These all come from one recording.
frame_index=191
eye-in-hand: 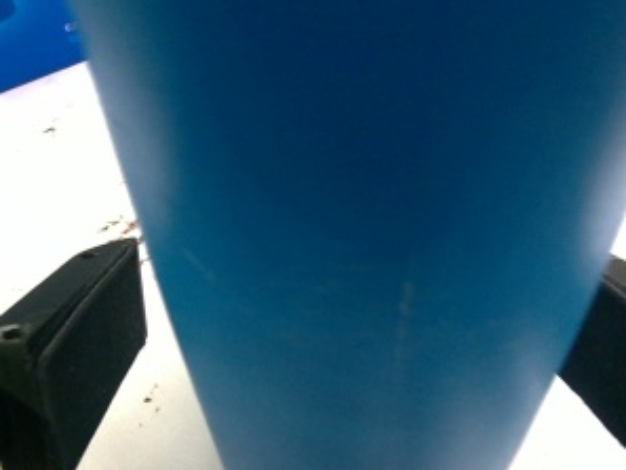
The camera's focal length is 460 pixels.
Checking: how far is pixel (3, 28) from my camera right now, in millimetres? Roughly 315mm from the viewpoint.
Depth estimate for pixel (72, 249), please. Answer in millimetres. Around 211mm.
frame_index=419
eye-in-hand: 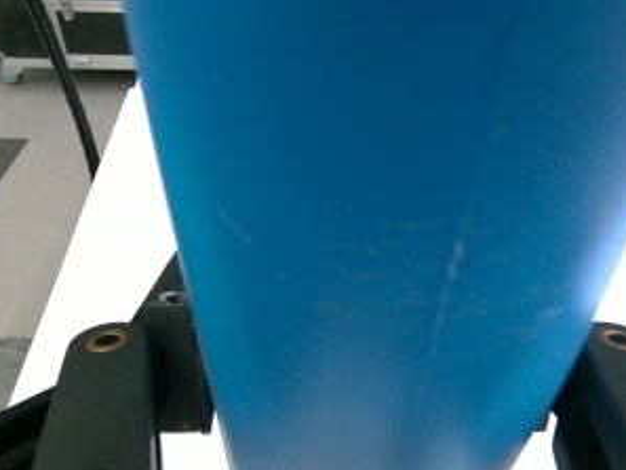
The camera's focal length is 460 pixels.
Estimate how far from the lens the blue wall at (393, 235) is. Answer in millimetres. About 44mm from the camera.
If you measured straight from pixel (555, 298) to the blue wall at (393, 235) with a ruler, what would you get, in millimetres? Just about 21mm.
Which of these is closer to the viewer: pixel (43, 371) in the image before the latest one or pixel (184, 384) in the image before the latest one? The nearer one is pixel (43, 371) in the image before the latest one.
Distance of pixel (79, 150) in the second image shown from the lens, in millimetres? It's 1496mm away.
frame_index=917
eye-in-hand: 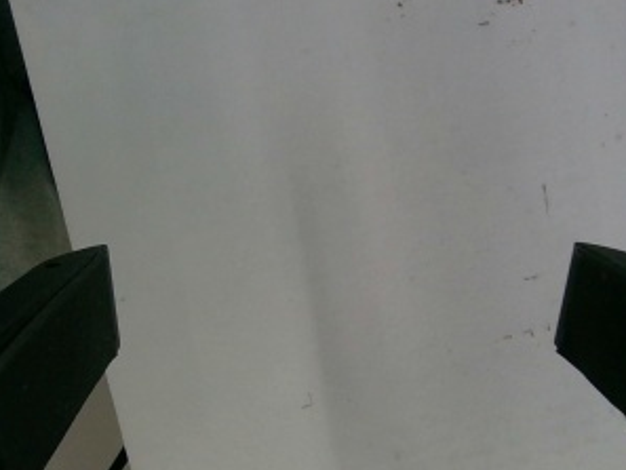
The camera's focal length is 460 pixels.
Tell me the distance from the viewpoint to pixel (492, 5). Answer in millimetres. Pixel (492, 5) sits about 222mm away.
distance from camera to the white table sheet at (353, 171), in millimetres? I'd estimate 228mm.
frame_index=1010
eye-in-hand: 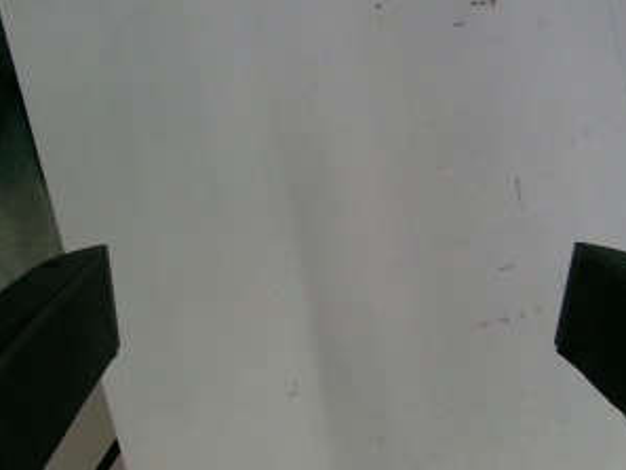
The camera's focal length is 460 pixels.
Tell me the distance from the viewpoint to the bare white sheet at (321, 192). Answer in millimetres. Roughly 237mm from the viewpoint.
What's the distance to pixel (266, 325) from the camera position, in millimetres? 242mm, roughly.
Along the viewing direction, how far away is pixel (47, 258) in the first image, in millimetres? Roughly 208mm from the viewpoint.
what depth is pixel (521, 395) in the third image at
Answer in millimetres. It's about 237mm away.
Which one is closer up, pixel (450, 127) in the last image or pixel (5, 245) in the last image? That's pixel (450, 127) in the last image.
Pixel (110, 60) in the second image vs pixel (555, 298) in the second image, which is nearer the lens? The closer one is pixel (555, 298) in the second image.
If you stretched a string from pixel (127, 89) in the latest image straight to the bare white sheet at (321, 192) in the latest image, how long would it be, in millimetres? Estimated: 112mm.
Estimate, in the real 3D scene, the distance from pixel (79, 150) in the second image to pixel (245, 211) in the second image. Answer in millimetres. approx 1670mm
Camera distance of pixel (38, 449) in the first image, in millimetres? 65mm from the camera.
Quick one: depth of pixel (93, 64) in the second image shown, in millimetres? 1717mm.
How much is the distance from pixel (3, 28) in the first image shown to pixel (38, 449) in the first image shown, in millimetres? Straight line: 358mm.
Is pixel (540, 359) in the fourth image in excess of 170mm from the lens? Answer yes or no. Yes
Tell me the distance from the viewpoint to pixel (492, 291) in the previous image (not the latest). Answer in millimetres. 233mm.
